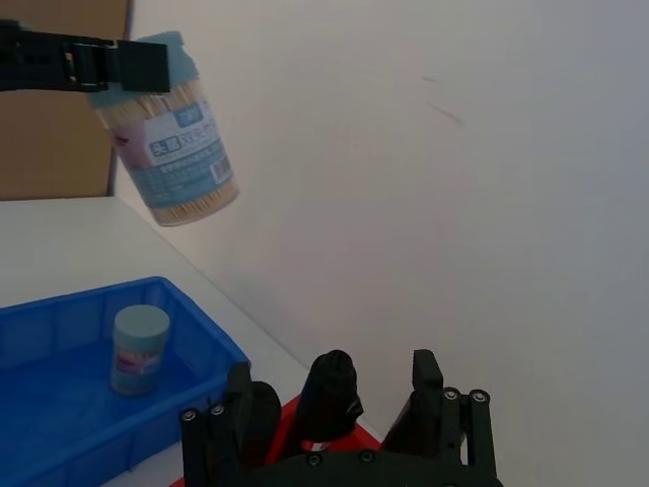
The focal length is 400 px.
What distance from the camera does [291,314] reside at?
0.531 m

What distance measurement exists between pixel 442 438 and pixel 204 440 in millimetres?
76

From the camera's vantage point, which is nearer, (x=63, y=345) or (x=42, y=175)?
(x=63, y=345)

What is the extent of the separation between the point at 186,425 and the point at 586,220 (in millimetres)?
321

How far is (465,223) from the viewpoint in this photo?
1.221 feet

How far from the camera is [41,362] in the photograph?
40.5cm

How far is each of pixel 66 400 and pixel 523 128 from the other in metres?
0.484

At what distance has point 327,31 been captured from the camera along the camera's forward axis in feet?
1.418

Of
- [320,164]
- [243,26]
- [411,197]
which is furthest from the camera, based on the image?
[243,26]

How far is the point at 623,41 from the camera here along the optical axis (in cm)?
28.1

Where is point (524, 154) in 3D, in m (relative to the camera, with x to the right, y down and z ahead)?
(0.169, -0.075, 0.332)

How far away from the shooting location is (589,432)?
33.6cm

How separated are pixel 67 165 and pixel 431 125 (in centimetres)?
63.0

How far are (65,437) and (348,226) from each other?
33.7 centimetres

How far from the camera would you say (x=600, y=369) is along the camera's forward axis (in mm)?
323

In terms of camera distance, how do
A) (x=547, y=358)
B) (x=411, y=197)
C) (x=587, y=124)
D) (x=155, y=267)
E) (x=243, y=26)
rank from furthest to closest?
(x=155, y=267), (x=243, y=26), (x=411, y=197), (x=547, y=358), (x=587, y=124)

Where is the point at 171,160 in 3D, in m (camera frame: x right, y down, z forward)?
(-0.069, -0.038, 0.181)

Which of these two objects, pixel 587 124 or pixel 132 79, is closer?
pixel 132 79

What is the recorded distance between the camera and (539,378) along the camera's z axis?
1.160 ft

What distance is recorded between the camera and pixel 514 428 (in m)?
0.375

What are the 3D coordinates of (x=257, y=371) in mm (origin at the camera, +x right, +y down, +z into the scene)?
(-82, 161, 502)

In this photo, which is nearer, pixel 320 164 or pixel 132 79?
pixel 132 79

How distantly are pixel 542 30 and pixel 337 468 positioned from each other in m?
0.348
